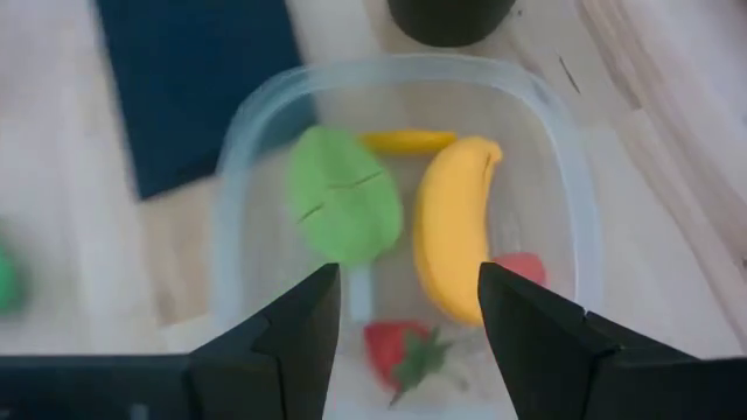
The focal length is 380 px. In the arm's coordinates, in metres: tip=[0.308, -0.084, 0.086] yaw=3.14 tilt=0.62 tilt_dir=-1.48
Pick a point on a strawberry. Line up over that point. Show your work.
Strawberry: at (403, 351)
Going straight down, the gripper lands at: (407, 293)
Error right in the picture ≈ -0.003 m
Error up in the picture ≈ -0.027 m
Picture right, in the arm's axes = (cos(yaw), sin(yaw)) = (cos(3.14), sin(3.14)) = (-1.000, 0.002)
Picture up, in the arm's axes = (-sin(yaw), cos(yaw)) = (-0.002, -1.000)
Move = error right × picture right + error up × picture up = -0.003 × (-1.000, 0.002) + (-0.027) × (-0.002, -1.000) = (0.003, 0.027) m
New position = tip + move = (0.308, -0.084) + (0.003, 0.027) = (0.311, -0.057) m
Length of the move = √(0.003² + 0.027²) = 0.027 m
Lined up before moving (within 0.02 m)? 0.027 ≥ 0.02, so no
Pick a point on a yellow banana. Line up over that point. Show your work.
Yellow banana: at (455, 228)
Going straight down, the gripper lands at: (407, 293)
Error right in the picture ≈ 0.023 m
Error up in the picture ≈ 0.029 m
Picture right, in the arm's axes = (cos(yaw), sin(yaw)) = (cos(3.14), sin(3.14)) = (-1.000, 0.002)
Picture up, in the arm's axes = (-sin(yaw), cos(yaw)) = (-0.002, -1.000)
Move = error right × picture right + error up × picture up = 0.023 × (-1.000, 0.002) + 0.029 × (-0.002, -1.000) = (-0.023, -0.029) m
New position = tip + move = (0.308, -0.084) + (-0.023, -0.029) = (0.285, -0.113) m
Length of the move = √((-0.023)² + (-0.029)²) = 0.037 m
Lined up before moving (within 0.02 m)? 0.037 ≥ 0.02, so no
